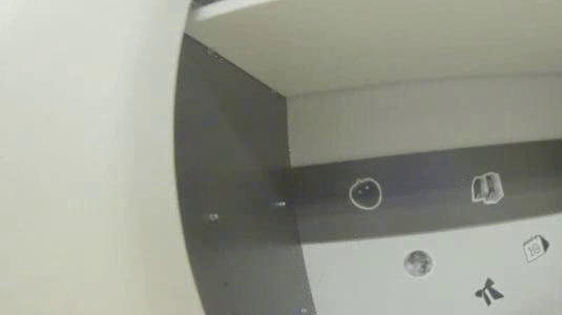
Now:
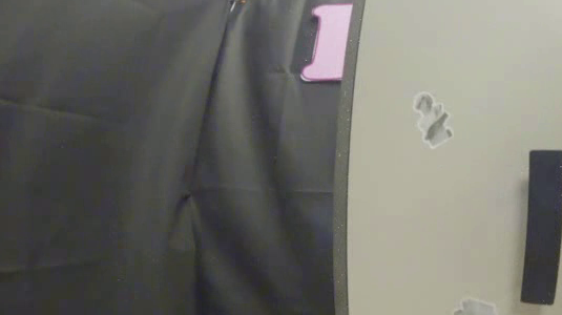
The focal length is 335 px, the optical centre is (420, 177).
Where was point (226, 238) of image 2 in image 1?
hidden
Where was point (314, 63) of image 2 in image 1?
hidden
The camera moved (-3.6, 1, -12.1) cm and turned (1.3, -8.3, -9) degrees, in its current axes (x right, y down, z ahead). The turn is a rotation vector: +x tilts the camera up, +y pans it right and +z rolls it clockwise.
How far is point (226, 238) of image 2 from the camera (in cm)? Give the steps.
Same point in image 1: hidden, so can't triangulate
Depth by eye ≈ 81.8 cm
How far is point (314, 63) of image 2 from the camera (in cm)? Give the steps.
Same point in image 1: hidden, so can't triangulate
Depth by eye ≈ 88.5 cm
